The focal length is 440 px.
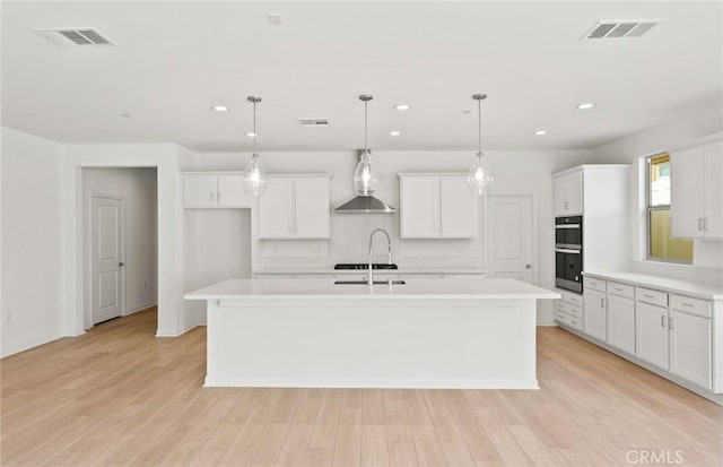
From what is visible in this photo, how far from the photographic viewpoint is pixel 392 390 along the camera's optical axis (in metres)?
3.86

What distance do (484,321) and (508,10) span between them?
8.34 ft

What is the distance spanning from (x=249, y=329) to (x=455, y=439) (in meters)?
2.04

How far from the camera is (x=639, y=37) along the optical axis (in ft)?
9.06

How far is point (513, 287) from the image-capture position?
3.99m

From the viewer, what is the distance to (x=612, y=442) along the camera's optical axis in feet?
9.38

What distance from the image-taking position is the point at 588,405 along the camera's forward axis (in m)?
3.47

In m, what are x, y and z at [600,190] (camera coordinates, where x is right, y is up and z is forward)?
(3.01, 0.54, 5.56)

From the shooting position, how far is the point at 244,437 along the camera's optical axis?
2.97 metres

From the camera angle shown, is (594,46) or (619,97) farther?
(619,97)

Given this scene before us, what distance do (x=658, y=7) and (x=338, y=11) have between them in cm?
173

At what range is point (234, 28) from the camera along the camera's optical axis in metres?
2.61

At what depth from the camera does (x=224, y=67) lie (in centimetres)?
321

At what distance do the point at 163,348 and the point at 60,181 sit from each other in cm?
274

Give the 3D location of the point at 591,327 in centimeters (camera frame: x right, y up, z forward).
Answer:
(278, -113, 534)

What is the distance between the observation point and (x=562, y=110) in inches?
175

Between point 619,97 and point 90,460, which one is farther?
point 619,97

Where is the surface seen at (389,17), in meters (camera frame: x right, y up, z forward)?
(0.16, 1.21, 2.48)

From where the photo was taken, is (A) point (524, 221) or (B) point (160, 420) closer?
(B) point (160, 420)

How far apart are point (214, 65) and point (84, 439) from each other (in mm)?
2709

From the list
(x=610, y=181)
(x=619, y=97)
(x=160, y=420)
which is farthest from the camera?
(x=610, y=181)

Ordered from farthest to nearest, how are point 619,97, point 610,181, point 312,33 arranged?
point 610,181, point 619,97, point 312,33

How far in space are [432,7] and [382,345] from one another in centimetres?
274
